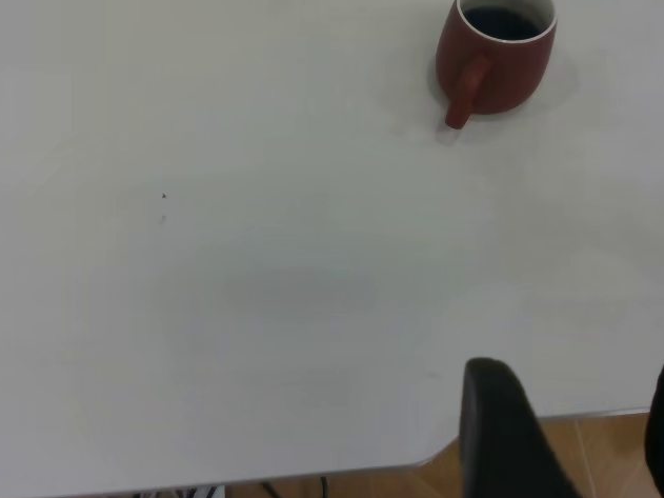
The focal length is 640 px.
[request] For this image, is the red cup at (499, 60) less than 1 m away from the camera?
a) No b) Yes
[reply] b)
[request] Which one is farther, camera-wise: pixel (385, 63) or pixel (486, 65)?
a) pixel (486, 65) b) pixel (385, 63)
[reply] b)
[request] What's the z-distance of pixel (482, 272) from the camera?
a) 1.134 m b) 0.521 m
[reply] b)
